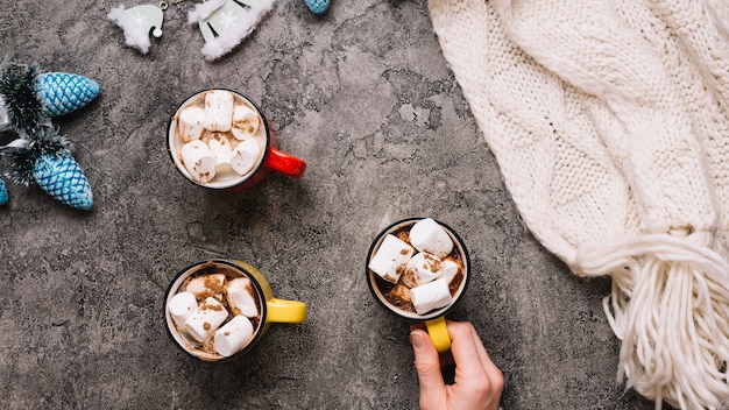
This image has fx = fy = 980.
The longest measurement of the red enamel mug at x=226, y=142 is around 11.3 cm.
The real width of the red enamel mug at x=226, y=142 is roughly 7.9 cm.
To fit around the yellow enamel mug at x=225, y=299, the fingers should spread 8.0 cm.
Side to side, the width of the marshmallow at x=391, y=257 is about 2.4 cm.
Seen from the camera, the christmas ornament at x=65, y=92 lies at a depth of 82.4 cm.
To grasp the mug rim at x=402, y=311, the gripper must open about 8.2 cm.
